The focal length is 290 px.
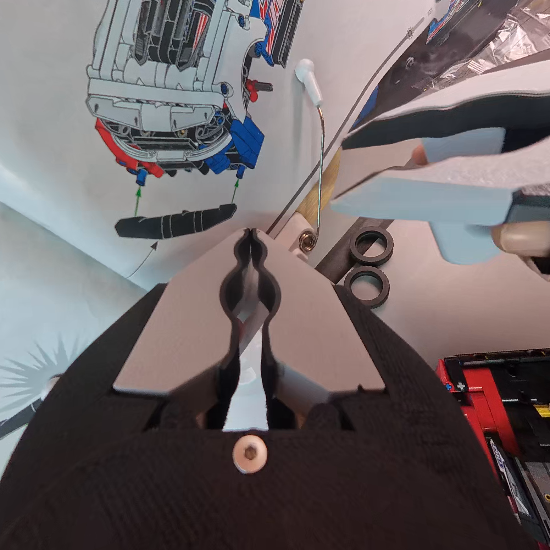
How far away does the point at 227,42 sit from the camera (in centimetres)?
10.9

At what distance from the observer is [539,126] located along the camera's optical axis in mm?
130

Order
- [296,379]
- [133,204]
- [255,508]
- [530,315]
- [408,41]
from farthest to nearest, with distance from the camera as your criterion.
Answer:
1. [530,315]
2. [408,41]
3. [133,204]
4. [296,379]
5. [255,508]

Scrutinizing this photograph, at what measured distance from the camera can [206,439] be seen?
0.05 m

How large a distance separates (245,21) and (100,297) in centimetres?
12.8

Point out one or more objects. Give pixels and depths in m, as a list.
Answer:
- open instruction booklet (22, 66): 0.072 m

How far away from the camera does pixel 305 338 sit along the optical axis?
7.9 centimetres

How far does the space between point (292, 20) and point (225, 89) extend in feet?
0.17

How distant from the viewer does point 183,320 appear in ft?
0.27

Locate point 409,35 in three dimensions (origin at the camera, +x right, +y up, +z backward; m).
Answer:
(0.084, 0.153, -0.182)

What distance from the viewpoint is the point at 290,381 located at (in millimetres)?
71

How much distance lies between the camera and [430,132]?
0.15m

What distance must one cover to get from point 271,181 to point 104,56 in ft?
0.27

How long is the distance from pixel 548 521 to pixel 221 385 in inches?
8.19

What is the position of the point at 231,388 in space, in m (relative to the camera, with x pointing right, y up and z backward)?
(-0.012, -0.030, -0.078)

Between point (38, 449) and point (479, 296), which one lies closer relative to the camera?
point (38, 449)

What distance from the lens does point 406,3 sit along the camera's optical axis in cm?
17.0

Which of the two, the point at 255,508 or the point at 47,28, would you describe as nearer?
the point at 255,508
